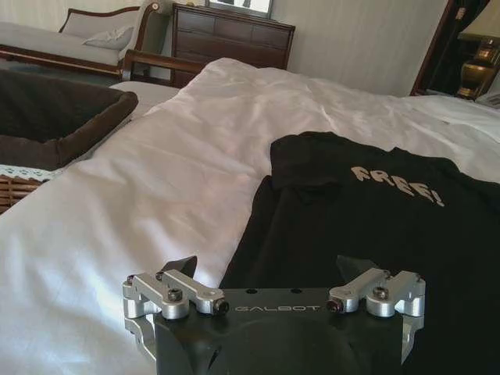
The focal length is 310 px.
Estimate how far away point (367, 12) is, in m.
3.13
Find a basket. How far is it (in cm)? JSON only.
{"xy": [14, 189], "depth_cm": 38.7}
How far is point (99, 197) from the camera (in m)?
0.32
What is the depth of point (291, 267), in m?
0.30
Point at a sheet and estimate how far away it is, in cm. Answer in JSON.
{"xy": [166, 191], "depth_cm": 36.9}
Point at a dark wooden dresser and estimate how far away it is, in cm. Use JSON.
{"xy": [207, 34], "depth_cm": 283.7}
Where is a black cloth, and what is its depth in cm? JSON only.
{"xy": [401, 210], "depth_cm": 44.4}
